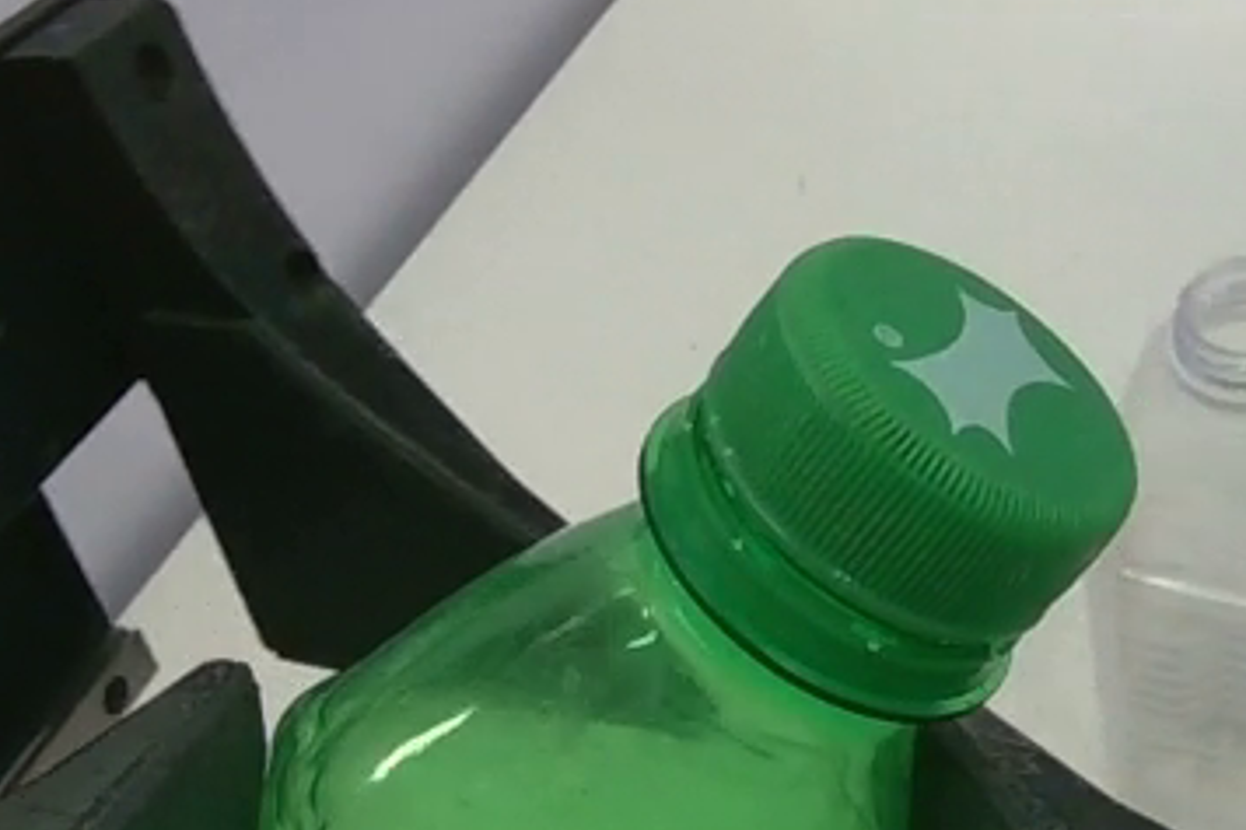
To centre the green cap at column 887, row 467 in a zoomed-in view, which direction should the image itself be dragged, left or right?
left

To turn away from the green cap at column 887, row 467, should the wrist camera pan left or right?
left

